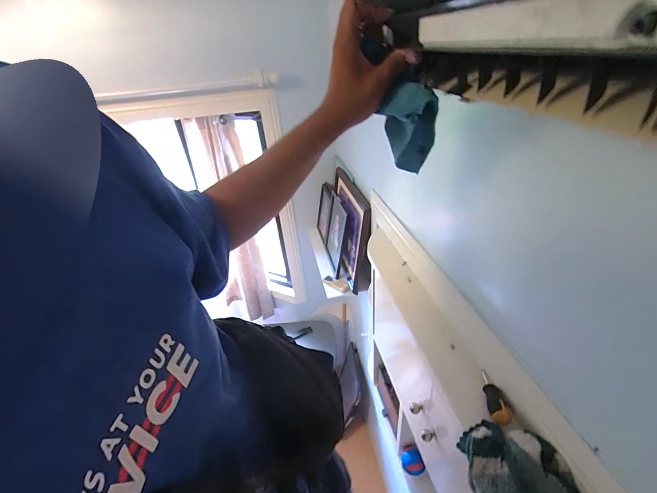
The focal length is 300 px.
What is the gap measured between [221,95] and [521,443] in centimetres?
159.0

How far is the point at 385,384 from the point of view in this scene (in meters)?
1.09

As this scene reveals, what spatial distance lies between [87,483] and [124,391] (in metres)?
0.05

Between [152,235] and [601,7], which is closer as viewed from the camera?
[601,7]

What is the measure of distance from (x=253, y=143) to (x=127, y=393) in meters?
1.64

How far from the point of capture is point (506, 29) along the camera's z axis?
0.19m

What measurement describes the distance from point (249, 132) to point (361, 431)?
2.08 meters

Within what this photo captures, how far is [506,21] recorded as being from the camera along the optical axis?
0.19 meters

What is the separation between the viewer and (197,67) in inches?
54.93

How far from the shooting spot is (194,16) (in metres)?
1.26

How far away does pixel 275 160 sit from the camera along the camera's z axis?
42.7 cm

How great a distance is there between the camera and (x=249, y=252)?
194.7cm

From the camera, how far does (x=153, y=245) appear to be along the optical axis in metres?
0.24

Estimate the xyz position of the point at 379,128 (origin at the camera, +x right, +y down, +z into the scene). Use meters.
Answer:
(0.205, -0.478, 1.228)

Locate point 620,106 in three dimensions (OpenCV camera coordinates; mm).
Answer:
(193, -92, 200)

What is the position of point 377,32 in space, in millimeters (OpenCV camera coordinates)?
(63, -273, 388)

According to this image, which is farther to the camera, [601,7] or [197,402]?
[197,402]

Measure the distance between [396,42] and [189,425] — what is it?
456mm

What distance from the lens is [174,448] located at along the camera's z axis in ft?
0.72

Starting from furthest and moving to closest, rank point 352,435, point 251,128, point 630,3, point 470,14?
point 352,435, point 251,128, point 470,14, point 630,3

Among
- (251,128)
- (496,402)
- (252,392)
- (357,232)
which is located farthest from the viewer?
(251,128)

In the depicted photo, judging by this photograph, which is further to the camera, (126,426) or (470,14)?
(470,14)

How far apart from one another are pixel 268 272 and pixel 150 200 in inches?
82.44
